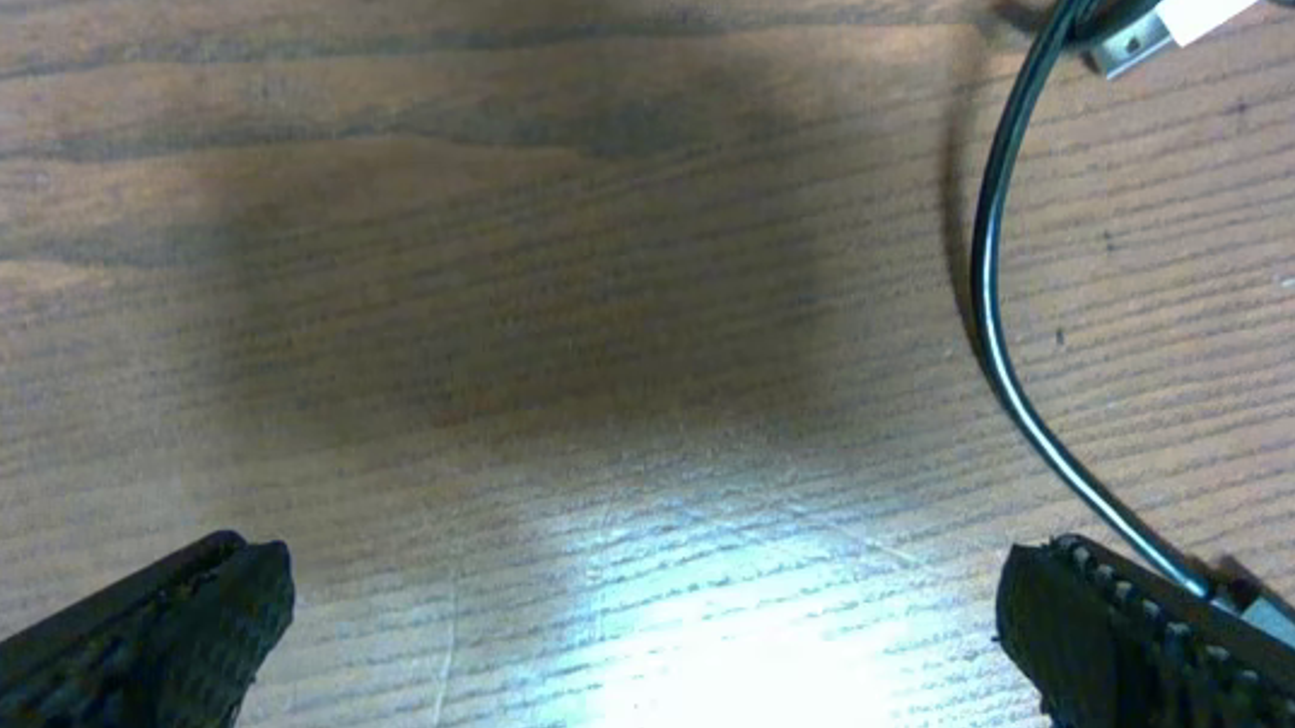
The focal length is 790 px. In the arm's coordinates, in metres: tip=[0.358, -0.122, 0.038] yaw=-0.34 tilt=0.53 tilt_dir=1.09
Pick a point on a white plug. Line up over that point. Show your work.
White plug: at (1187, 18)
Going straight down, the gripper lands at: (621, 504)
Error right in the image ≈ 0.099 m
Error up in the image ≈ 0.088 m
Image right, in the arm's axes = (cos(yaw), sin(yaw)) = (cos(-0.34), sin(-0.34)) = (0.943, -0.333)
Image up, in the arm's axes = (-sin(yaw), cos(yaw)) = (0.333, 0.943)
Move = error right · image right + error up · image up = 0.099 · (0.943, -0.333) + 0.088 · (0.333, 0.943) = (0.123, 0.050) m
Goal = tip + move = (0.358, -0.122) + (0.123, 0.050) = (0.481, -0.072) m
Length of the move = √(0.123² + 0.050²) = 0.133 m
Lined up before the move (within 0.02 m)? 0.133 ≥ 0.02, so no
